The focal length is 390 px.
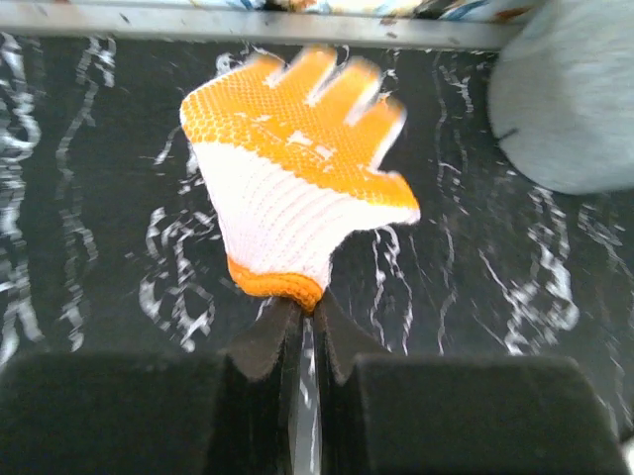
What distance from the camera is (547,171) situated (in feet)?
0.91

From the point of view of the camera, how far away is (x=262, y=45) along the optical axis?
293 mm

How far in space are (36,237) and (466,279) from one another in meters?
0.32

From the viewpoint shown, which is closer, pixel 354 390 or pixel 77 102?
pixel 354 390

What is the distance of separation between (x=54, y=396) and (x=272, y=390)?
0.077 ft

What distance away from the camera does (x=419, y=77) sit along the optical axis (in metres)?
0.30

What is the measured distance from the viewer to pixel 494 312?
11.56 inches

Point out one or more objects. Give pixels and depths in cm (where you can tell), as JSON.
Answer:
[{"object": "orange-and-white glove", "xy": [297, 168]}, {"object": "grey metal bucket", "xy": [575, 100], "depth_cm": 21.4}]

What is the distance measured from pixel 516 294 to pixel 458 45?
0.20 metres

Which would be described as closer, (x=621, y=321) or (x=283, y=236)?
(x=283, y=236)

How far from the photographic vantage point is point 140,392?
32 mm

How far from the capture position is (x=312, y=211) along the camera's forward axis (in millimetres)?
132

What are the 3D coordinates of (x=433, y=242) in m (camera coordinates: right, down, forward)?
(0.094, 0.001, 0.293)

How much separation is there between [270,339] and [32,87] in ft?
1.01

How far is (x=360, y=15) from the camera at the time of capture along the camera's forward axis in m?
0.30

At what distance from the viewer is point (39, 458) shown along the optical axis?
0.03 m

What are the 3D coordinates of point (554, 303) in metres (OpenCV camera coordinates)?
(0.189, 0.048, 0.296)

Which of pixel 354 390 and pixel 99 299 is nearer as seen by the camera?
pixel 354 390
